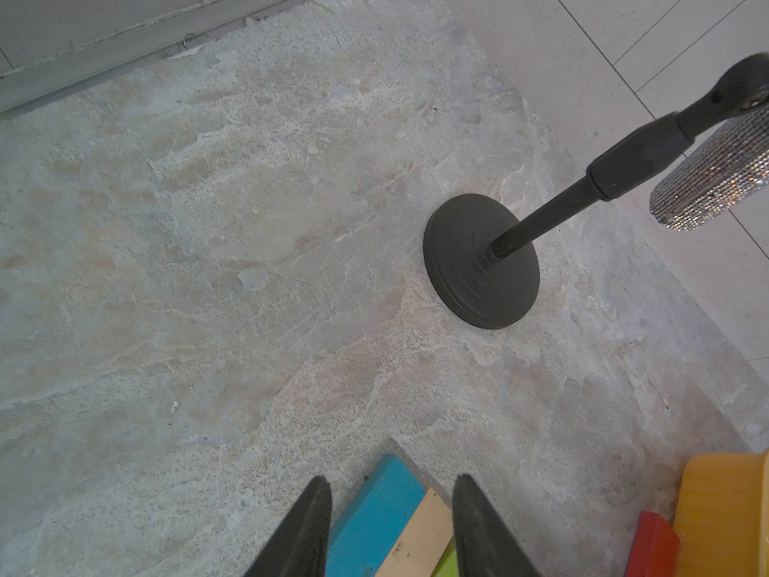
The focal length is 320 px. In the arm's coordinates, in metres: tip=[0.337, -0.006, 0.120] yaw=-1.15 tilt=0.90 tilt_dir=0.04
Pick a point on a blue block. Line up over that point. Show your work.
Blue block: at (369, 525)
Spot straight below the gripper: (316, 456)
Gap right in the image ≈ 0.029 m
Gap up in the image ≈ -0.033 m
Image right, in the arm's axes = (cos(yaw), sin(yaw)) = (cos(-1.15), sin(-1.15)) = (0.408, -0.913)
Image up, in the arm's axes = (-sin(yaw), cos(yaw)) = (0.913, 0.408)
Move = gap right · image right + gap up · image up = 0.029 · (0.408, -0.913) + (-0.033) · (0.913, 0.408) = (-0.018, -0.040) m
New position = tip + move = (0.337, -0.006) + (-0.018, -0.040) = (0.319, -0.046) m
Length of the move = √((-0.018)² + (-0.040)²) = 0.044 m
Lined up before the move (within 0.02 m)? 0.044 ≥ 0.02, so no
